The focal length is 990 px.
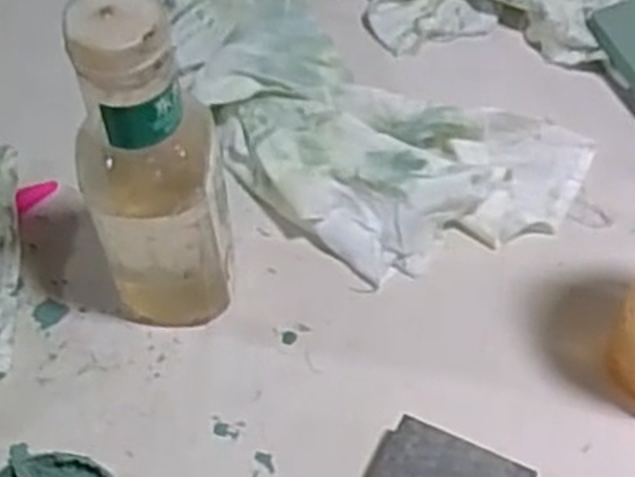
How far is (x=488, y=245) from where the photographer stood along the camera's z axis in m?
0.553

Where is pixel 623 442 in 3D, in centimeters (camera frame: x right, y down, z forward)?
(15.2, 10.2, 49.3)

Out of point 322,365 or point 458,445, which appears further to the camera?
point 322,365

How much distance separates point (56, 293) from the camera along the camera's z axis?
0.540 meters

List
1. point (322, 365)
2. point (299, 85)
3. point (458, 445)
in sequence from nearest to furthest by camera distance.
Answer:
1. point (458, 445)
2. point (322, 365)
3. point (299, 85)

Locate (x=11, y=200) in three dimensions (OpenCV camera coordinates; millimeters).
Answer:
(-175, -21, 562)

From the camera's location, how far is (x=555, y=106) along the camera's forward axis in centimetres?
61.5

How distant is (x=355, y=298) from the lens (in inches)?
21.08

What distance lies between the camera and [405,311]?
0.533 meters

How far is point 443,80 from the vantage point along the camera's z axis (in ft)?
2.066

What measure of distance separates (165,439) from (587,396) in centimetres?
21.6

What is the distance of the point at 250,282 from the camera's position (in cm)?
54.5

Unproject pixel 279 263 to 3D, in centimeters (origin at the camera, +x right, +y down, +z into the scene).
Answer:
(-2.2, 1.4, 54.9)

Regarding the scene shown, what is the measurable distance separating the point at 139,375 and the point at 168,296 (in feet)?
0.144

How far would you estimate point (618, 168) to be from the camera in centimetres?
58.6

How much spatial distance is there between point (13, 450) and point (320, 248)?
194 millimetres

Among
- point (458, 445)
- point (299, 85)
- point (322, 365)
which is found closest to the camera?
point (458, 445)

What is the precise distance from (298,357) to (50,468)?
0.137 metres

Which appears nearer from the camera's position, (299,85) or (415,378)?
(415,378)

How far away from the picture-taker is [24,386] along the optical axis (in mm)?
506

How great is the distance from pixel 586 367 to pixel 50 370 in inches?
11.00

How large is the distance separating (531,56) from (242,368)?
0.925 ft
